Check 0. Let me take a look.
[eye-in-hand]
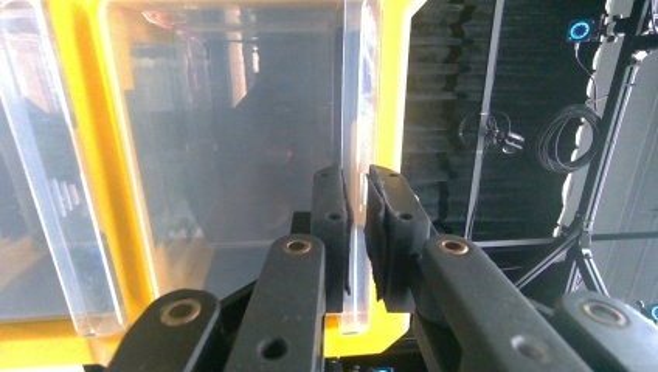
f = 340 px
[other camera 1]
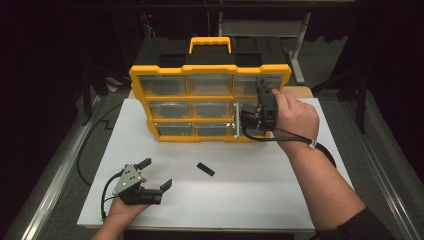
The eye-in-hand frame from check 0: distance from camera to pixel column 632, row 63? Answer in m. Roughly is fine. 1.1
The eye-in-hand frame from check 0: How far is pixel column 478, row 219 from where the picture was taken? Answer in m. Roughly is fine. 2.2
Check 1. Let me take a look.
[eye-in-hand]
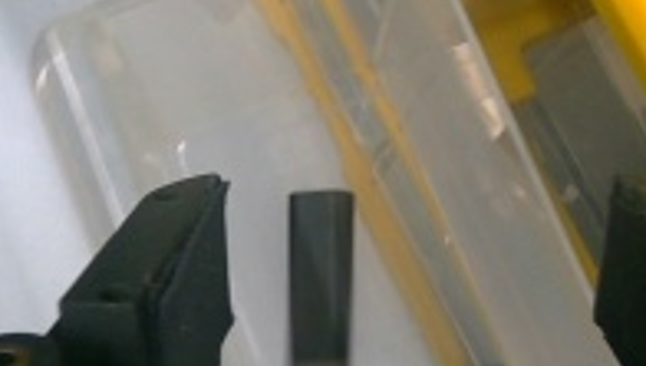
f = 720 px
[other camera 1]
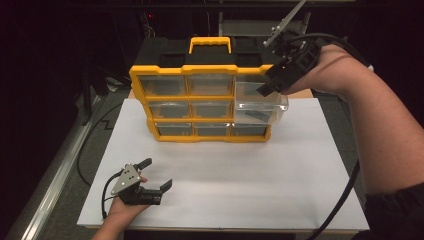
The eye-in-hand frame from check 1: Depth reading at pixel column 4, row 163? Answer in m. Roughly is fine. 0.4
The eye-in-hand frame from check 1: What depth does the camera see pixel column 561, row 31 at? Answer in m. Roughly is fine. 0.2
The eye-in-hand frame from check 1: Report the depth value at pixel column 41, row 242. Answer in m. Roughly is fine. 0.4
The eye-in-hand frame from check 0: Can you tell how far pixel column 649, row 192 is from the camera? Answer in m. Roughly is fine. 2.2
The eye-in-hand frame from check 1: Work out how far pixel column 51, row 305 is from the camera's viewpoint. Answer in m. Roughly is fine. 0.4
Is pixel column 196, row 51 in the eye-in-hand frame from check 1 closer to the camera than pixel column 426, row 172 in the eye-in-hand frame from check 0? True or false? True.
